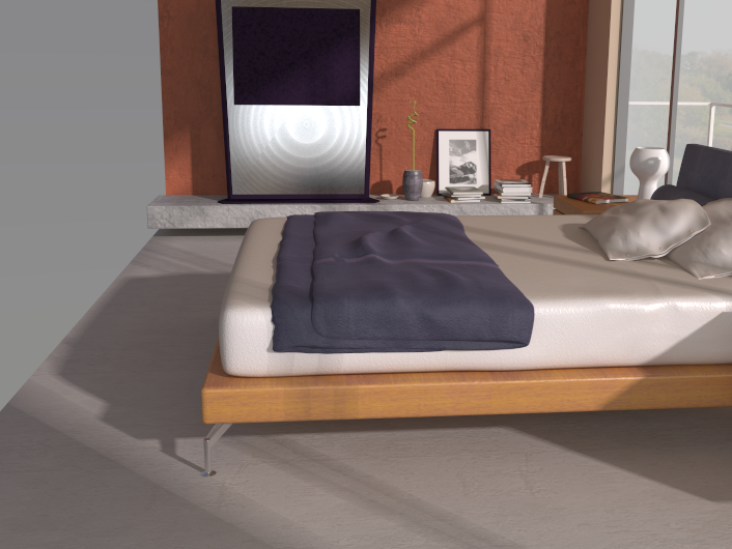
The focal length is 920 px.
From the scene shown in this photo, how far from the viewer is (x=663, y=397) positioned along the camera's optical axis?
3187 millimetres

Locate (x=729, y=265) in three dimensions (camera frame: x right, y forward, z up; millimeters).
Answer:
(1409, 3492, 34)

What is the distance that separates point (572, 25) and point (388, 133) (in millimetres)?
1780

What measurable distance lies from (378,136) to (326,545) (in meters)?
5.31

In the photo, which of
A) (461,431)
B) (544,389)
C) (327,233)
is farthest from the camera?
(327,233)

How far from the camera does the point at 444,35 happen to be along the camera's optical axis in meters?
7.47

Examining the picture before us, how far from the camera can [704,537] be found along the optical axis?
2692 millimetres

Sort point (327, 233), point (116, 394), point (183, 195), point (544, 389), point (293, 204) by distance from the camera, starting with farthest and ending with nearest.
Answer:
1. point (183, 195)
2. point (293, 204)
3. point (327, 233)
4. point (116, 394)
5. point (544, 389)

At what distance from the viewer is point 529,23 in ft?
24.6

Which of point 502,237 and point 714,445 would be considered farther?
point 502,237

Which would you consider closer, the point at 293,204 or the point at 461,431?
the point at 461,431

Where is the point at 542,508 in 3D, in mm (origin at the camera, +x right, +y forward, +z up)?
(556, 2881, -735)

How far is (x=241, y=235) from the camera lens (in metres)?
7.35

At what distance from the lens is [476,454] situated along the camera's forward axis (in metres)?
3.28

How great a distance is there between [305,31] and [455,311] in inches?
175

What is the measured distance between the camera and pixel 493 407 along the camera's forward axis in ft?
10.3

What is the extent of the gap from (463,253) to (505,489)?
1.13 metres

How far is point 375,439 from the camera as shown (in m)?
3.41

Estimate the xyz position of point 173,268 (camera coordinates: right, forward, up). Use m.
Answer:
(-1.27, 6.19, 0.04)

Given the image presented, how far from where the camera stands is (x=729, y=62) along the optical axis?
2232 centimetres

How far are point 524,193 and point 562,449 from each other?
13.8 feet

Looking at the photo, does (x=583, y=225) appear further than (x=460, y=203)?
No

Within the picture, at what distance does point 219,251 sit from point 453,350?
387 cm
